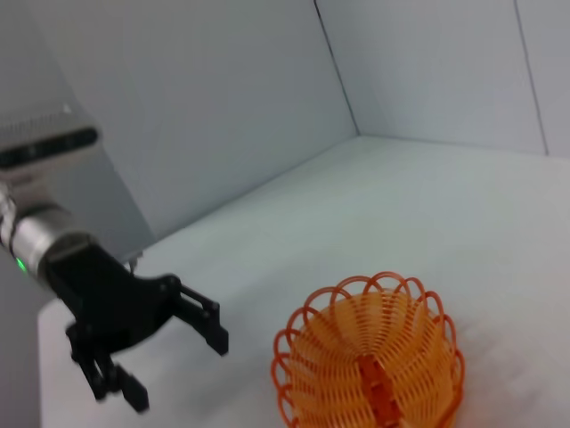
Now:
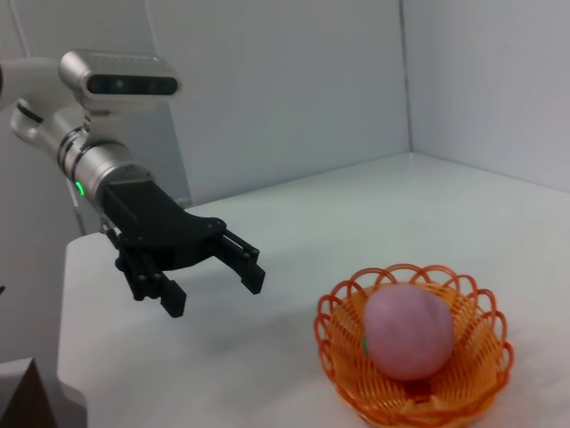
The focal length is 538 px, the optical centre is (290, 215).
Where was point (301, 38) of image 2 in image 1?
[218, 52]
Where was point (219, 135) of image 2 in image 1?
[161, 168]
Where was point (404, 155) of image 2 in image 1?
[352, 141]
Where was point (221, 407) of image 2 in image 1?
out of view
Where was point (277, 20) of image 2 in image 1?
[189, 40]
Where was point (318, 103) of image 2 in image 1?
[252, 112]
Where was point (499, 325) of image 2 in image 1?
[459, 317]
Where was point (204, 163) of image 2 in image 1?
[153, 200]
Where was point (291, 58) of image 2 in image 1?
[213, 74]
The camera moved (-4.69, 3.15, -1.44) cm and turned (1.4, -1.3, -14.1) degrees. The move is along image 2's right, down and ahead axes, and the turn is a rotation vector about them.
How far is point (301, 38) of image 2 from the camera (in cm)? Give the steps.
Match in image 1: (218, 52)
Lens distortion: small
Without the rotation = (218, 52) rotated by (-1.4, 1.3, 14.1) degrees = (271, 55)
Shift in x = 271 - 301 = -30 px
Pixels from centre = 271 - 290 = -19 px
Depth = (focal length * move right - pixels from centre * move ahead) / shift = (538 * (-4.69) - (-19) * (-1.44)) / (-30) = (-2523.22 - 27.36) / (-30) = -2550.58 / (-30) = 85.0 cm
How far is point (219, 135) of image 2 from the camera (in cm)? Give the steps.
Match in image 1: (161, 168)
Lens distortion: small
Without the rotation = (161, 168) rotated by (-1.4, 1.3, 14.1) degrees = (188, 153)
Shift in x = 188 - 219 = -31 px
Pixels from centre = 188 - 290 = -102 px
Depth = (focal length * move right - pixels from centre * move ahead) / shift = (538 * (-4.69) - (-102) * (-1.44)) / (-31) = (-2523.22 - 146.88) / (-31) = -2670.1 / (-31) = 86.1 cm
